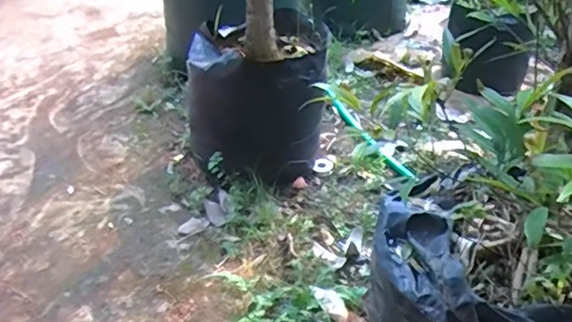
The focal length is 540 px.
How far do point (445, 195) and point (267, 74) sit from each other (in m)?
0.455

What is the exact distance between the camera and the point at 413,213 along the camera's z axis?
31.35 inches

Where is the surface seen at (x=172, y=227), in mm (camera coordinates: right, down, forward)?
(-235, 138, 1115)

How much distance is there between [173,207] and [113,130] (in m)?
0.396

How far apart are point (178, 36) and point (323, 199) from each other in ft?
2.757

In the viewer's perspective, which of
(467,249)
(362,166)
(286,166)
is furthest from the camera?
(362,166)

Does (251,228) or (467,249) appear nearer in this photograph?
(467,249)

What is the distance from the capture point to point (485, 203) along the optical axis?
838mm

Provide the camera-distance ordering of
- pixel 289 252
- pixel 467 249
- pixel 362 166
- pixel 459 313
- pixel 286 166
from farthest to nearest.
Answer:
pixel 362 166 > pixel 286 166 > pixel 289 252 > pixel 467 249 > pixel 459 313

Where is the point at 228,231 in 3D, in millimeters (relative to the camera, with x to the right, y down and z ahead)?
(-119, 145, 1116)

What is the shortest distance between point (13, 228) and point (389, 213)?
2.573ft

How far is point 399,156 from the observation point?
1404mm

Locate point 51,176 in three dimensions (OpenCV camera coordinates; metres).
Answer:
(-0.556, 0.037, 1.283)

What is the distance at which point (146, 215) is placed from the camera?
114.8 cm

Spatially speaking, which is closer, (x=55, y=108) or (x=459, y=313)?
(x=459, y=313)

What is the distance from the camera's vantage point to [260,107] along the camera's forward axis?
1147 millimetres

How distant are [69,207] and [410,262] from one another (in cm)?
77.1

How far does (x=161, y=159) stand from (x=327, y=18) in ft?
3.319

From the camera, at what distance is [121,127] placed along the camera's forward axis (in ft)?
4.857

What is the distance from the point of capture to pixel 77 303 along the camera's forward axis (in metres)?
0.931

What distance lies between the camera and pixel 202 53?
129.2cm

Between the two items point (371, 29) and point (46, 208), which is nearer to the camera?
point (46, 208)

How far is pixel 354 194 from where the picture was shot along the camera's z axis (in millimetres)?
1260
